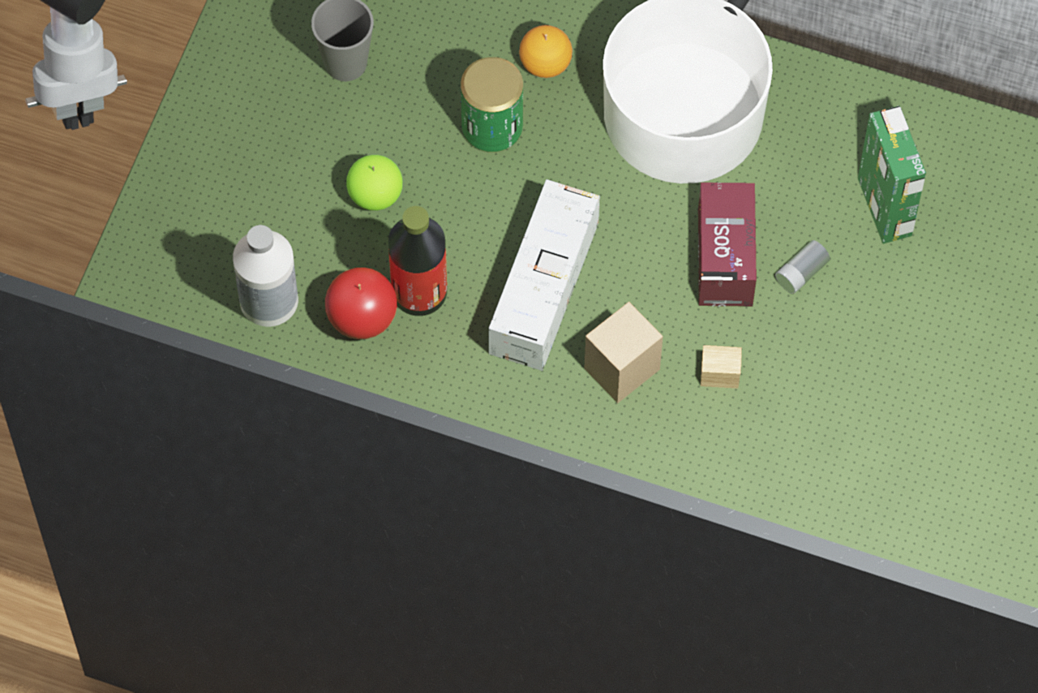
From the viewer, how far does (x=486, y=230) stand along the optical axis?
4.371 metres

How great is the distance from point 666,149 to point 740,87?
17.9cm

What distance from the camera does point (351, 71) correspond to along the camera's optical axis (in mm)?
4429

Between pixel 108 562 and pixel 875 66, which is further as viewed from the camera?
pixel 875 66

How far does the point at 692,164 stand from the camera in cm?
435.2

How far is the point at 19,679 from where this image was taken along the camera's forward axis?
5040mm

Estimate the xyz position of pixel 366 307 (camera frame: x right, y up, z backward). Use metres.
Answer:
(-0.177, 0.045, -4.247)

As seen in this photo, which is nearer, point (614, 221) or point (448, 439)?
point (448, 439)

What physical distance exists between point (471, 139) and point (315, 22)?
0.769 ft

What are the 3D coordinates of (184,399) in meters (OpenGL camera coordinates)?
(-0.367, -0.058, -4.002)

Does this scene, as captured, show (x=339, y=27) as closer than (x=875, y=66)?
Yes

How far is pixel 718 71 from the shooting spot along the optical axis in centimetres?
445.9

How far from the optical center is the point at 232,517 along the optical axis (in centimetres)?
428.0

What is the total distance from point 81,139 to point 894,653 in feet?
6.246

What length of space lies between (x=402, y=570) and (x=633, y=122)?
592mm

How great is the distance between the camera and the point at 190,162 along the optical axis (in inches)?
173.57

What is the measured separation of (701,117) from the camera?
4.432 metres

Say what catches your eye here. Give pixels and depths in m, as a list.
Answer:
- can [491, 104]: 4.318 m
- box [727, 244]: 4.282 m
